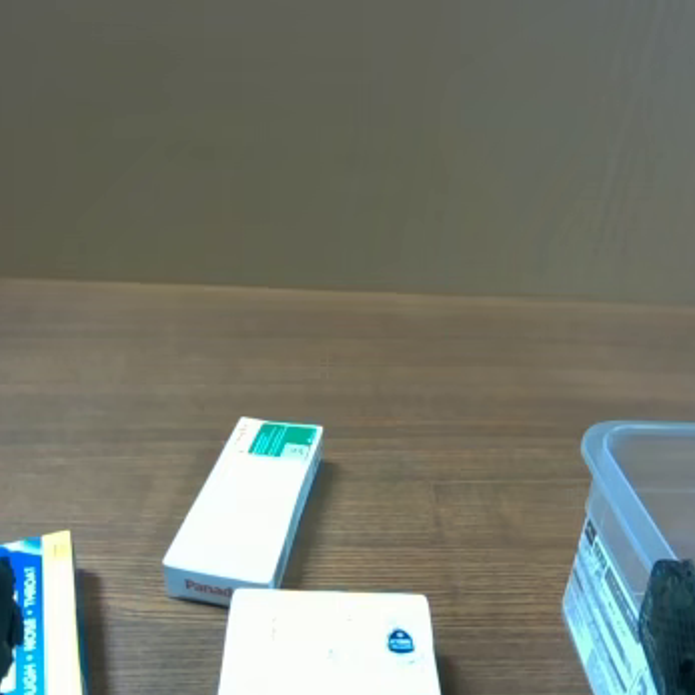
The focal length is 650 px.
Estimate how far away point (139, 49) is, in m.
0.515
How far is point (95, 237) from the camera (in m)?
0.592
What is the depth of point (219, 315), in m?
0.564
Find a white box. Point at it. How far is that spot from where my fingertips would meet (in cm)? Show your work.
Where the fingertips would meet: pixel (327, 592), depth ~ 9.5 cm
White box: pixel (233, 543), depth ~ 30.0 cm
Forward = object depth - fingertip depth = 30.0 - 9.5 = 20.5 cm
Right of the fingertips ~ -4.5 cm
Down from the fingertips ~ 5.0 cm
Straight-line distance = sqrt(forward**2 + right**2 + down**2) = sqrt(20.5**2 + (-4.5)**2 + 5.0**2) = 21.6 cm
